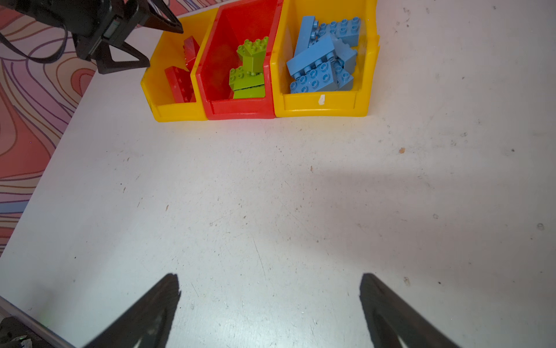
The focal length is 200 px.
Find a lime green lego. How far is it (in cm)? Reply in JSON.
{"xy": [255, 92], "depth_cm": 30.1}
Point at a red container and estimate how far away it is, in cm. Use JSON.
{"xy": [248, 18], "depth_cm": 33.7}
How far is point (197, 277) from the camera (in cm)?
27.2
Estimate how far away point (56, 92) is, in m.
0.562
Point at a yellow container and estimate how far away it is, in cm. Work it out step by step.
Pixel: (348, 103)
Edges: (270, 58), (376, 58)
Size in the image = 376 - 270 = 106 px
Physical size ≈ 12.2 cm
Depth = focal length × physical size / size in the image = 200 × 12.2 / 106 = 23.0 cm
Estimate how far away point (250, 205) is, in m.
0.281
